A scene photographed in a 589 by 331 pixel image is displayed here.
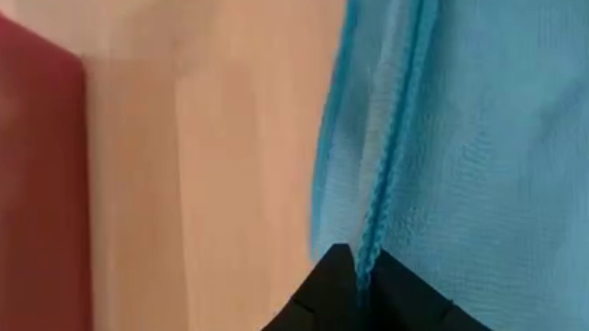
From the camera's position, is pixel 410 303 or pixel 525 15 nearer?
pixel 410 303

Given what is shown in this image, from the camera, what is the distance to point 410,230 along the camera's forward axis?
0.138 m

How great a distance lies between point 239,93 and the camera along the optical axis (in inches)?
8.13

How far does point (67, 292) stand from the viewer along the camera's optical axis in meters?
0.230

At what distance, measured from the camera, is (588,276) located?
0.120 metres

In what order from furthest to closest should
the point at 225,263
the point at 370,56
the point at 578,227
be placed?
the point at 225,263 > the point at 370,56 > the point at 578,227

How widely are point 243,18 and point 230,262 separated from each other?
111 mm

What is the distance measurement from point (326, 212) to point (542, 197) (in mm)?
75

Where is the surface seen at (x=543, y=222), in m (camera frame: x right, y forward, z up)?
(0.073, 0.127, -0.017)

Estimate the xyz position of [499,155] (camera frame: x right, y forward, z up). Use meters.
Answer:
(0.062, 0.133, 0.003)

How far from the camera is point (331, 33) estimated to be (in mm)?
184

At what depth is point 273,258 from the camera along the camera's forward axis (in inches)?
7.30

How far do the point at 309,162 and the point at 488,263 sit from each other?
80mm

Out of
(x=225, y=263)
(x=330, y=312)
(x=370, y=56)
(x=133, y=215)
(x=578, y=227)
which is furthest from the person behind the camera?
(x=133, y=215)

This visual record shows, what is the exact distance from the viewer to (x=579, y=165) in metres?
0.124

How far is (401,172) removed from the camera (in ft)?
0.462

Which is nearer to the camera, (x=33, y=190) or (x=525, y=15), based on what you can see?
(x=525, y=15)

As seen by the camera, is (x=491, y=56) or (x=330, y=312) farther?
(x=491, y=56)

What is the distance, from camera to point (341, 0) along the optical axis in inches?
7.22

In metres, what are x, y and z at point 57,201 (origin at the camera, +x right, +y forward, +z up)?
(-0.122, 0.237, -0.019)

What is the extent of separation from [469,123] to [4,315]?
0.698 feet

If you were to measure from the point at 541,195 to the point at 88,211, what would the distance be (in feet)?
0.734

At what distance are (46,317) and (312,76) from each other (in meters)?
0.171
